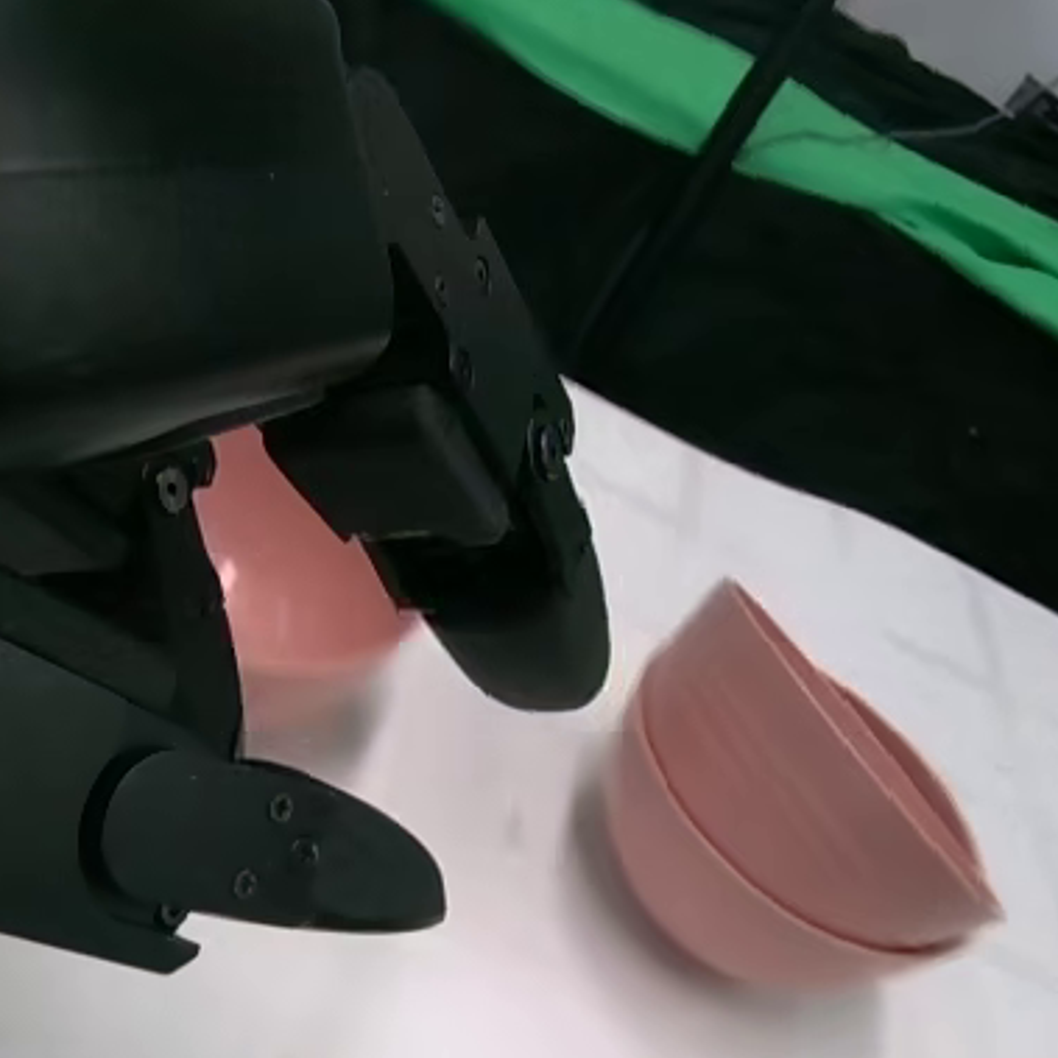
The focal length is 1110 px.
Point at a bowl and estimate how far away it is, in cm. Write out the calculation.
Location: (688, 886)
Opposite edges: (603, 775), (869, 983)
Span in the image = √((869 − 603)² + (983 − 775)²) = 338 px
True span ≈ 8.8 cm
Depth = focal length × true span / span in the image = 1110 × 8.8 / 338 = 28.9 cm
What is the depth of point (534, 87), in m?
0.72
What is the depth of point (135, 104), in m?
0.07
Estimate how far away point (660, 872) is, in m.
0.30
